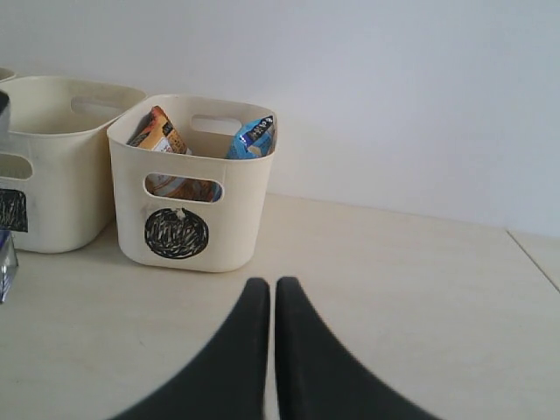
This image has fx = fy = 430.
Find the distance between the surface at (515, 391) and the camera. 388 mm
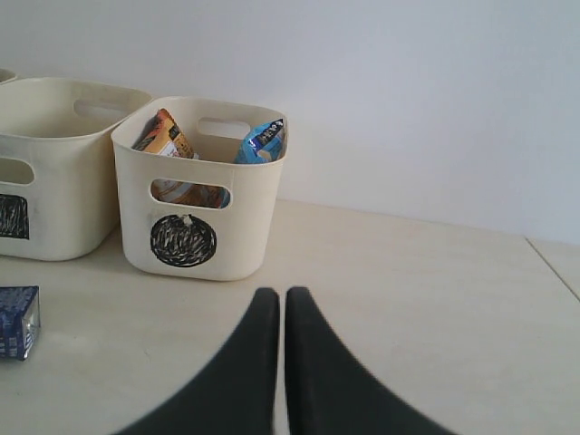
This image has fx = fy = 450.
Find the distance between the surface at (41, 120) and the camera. 625 mm
